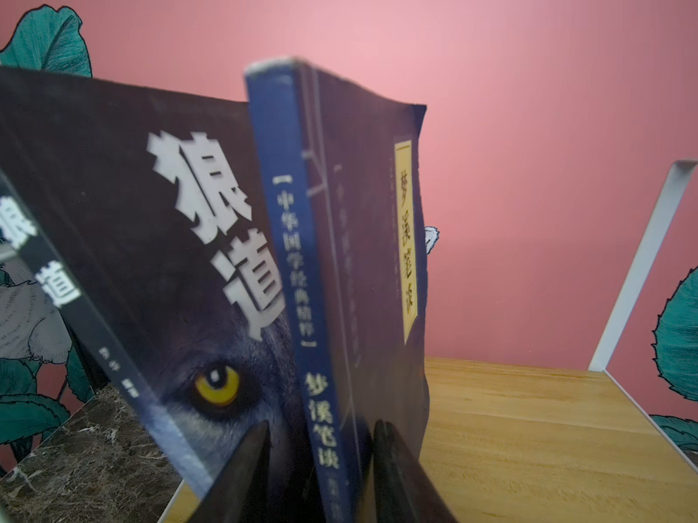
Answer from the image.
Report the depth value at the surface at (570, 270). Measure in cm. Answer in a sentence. The camera is separated from the surface at (570, 270) by 40.0 centimetres.
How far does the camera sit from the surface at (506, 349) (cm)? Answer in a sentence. Judging by eye, the surface at (506, 349) is 44.4 centimetres from the camera.
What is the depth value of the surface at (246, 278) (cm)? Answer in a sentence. The surface at (246, 278) appears at a camera distance of 13.7 centimetres.
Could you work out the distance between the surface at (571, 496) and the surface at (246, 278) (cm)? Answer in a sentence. The distance from the surface at (571, 496) to the surface at (246, 278) is 20.6 centimetres.
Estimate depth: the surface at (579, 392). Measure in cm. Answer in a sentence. In this image, the depth of the surface at (579, 392) is roughly 23.9 centimetres.
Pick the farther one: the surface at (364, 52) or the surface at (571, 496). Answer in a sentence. Between the surface at (364, 52) and the surface at (571, 496), the more distant from the lens is the surface at (364, 52).
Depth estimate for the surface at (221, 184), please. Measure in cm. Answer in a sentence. The distance from the camera to the surface at (221, 184) comes out to 14.1 centimetres.
